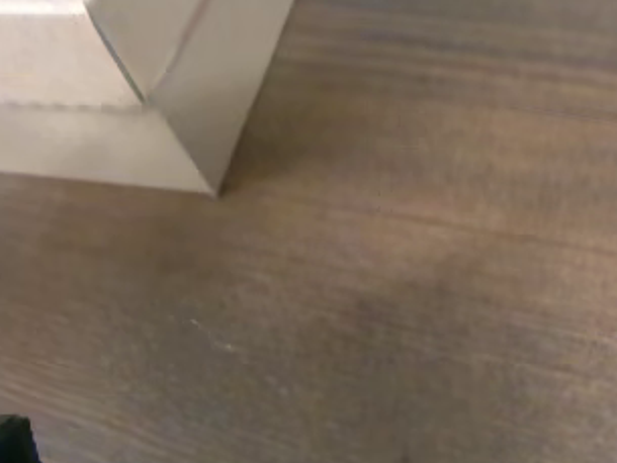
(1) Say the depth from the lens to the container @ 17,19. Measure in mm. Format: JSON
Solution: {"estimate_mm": 193}
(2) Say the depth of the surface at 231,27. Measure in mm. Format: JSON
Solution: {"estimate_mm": 262}
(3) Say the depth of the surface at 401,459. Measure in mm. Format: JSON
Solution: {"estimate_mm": 202}
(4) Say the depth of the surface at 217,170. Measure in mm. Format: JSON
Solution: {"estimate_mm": 268}
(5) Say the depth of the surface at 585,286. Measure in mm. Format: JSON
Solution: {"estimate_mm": 213}
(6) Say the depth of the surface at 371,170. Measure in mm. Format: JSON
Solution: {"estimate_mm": 258}
